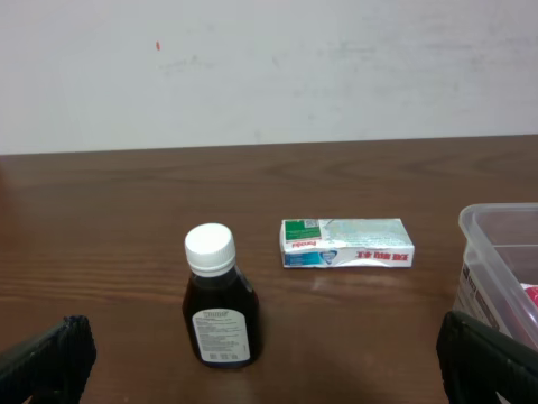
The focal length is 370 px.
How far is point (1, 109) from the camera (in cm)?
60.9
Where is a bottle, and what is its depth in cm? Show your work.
Location: (221, 304)
Opposite edges: (184, 297), (255, 293)
Size in the image = √((255 - 184)² + (297 - 293)²) = 71 px
Real size ≈ 4.7 cm
Distance from the camera = focal length · real size / size in the image = 370 · 4.7 / 71 = 24.5 cm
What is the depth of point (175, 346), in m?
0.289
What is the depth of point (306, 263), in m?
0.343
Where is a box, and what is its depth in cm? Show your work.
Location: (323, 242)
Opposite edges: (280, 243), (411, 243)
Size in the image = 411 - 280 = 131 px
Real size ≈ 11.9 cm
Distance from the camera = focal length · real size / size in the image = 370 · 11.9 / 131 = 33.6 cm
